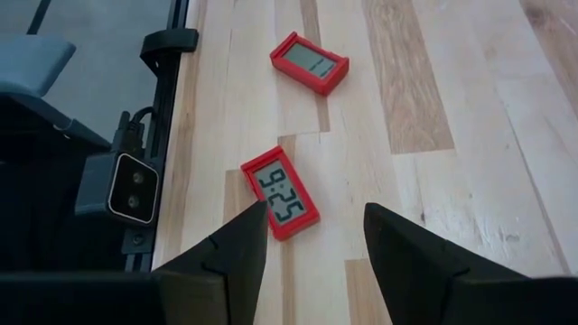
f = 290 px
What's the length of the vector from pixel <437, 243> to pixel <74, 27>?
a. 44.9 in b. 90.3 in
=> b
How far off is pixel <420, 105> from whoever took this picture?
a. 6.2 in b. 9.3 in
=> b
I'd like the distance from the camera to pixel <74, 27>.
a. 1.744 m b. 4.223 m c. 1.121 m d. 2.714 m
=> a
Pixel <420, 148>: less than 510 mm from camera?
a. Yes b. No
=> a
